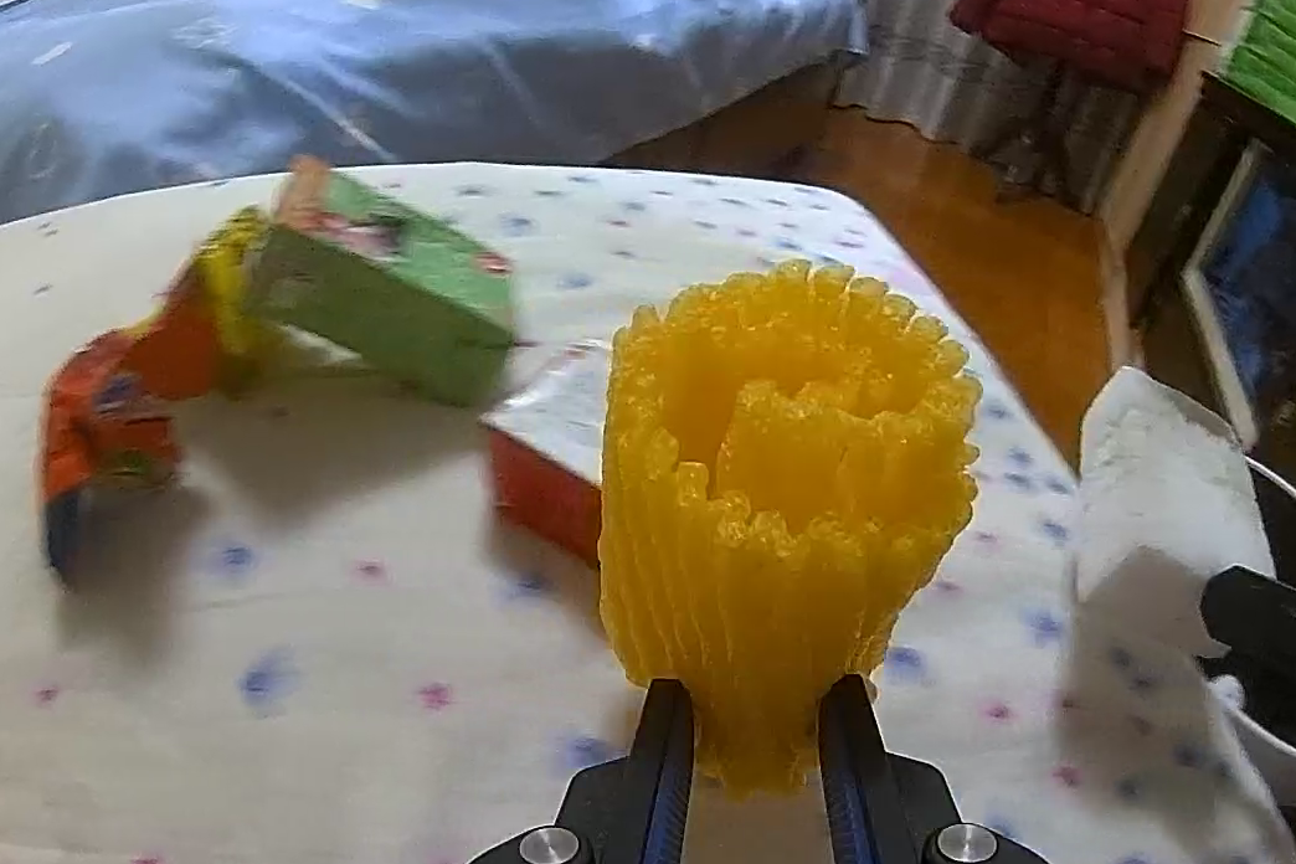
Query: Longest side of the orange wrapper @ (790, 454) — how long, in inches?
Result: Best guess, 3.3 in.
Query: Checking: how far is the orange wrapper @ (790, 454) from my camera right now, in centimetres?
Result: About 10.2 cm.
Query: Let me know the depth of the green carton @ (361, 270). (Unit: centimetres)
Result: It's roughly 19.3 cm from the lens.
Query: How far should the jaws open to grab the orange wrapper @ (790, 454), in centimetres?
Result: That'd be about 4.8 cm.
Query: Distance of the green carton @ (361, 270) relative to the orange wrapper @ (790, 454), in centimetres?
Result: That's roughly 15.9 cm.
